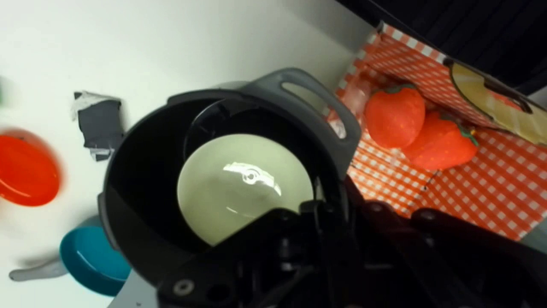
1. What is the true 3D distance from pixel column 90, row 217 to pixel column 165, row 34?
9.8 in
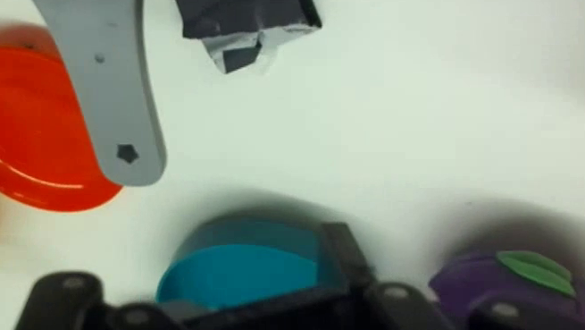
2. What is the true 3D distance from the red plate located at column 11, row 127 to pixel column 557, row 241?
10.0 in
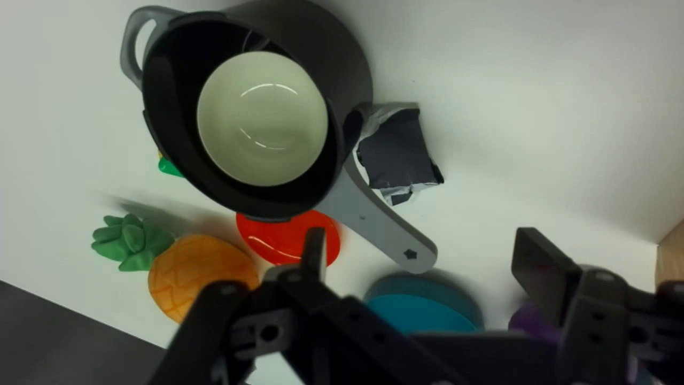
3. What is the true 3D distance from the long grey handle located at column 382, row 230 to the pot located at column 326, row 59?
3.7 in
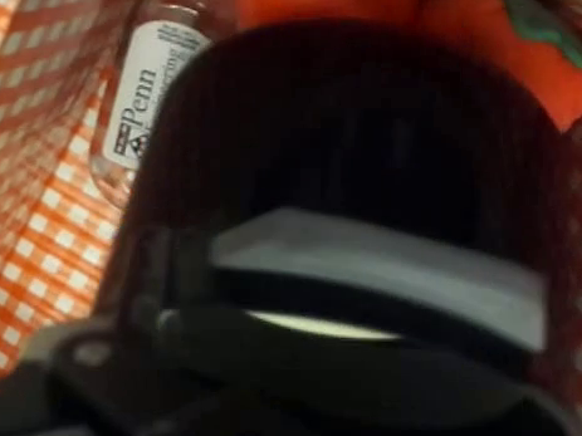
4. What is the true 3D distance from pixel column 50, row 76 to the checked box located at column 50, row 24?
1.0 in
